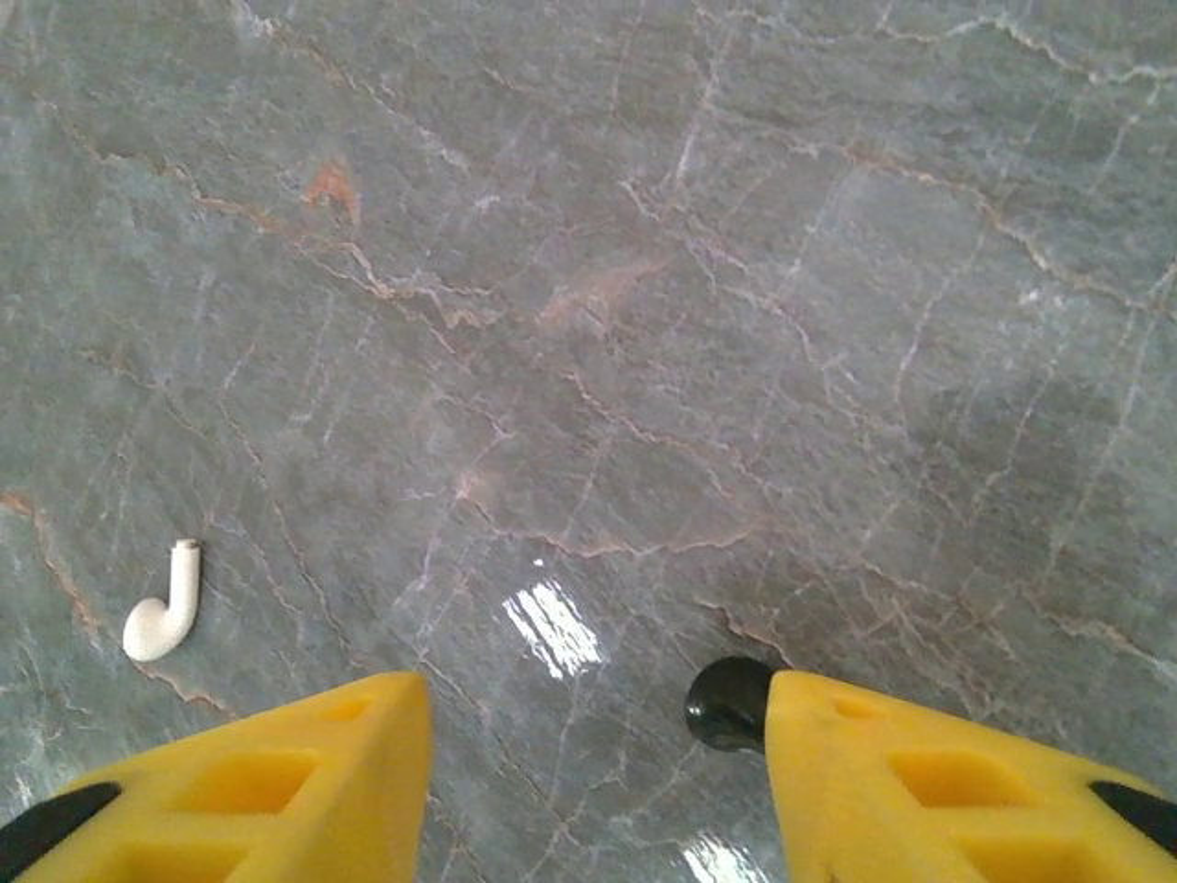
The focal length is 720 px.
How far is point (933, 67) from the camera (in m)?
0.109
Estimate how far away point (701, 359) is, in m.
0.124
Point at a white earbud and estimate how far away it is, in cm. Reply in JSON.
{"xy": [157, 626], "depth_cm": 18.3}
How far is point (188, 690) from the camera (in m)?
0.188
